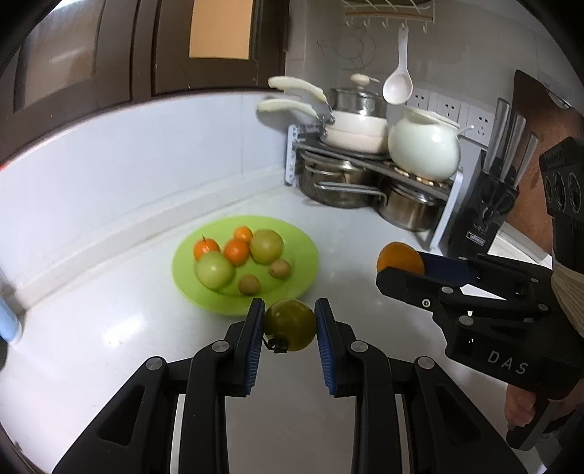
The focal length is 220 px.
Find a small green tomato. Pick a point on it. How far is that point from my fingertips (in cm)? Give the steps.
Where the fingertips would meet: at (289, 305), depth ≈ 13.1 cm
Small green tomato: at (289, 324), depth ≈ 10.5 cm
Ahead = object depth − fingertip depth = 10.5 − 13.1 = -2.6 cm
Right of the fingertips ≈ 0.0 cm
Down from the fingertips ≈ 0.3 cm
Distance = √(ahead² + right² + down²) = √((-2.6)² + 0.0² + 0.3²) = 2.6 cm
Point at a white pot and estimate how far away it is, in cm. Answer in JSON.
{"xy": [423, 149], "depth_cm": 31.2}
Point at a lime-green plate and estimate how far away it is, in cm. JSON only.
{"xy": [302, 248], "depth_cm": 35.2}
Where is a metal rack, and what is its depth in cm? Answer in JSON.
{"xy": [369, 164], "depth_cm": 39.8}
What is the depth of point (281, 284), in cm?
29.6
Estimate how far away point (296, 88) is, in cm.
37.5
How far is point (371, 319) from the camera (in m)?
0.27
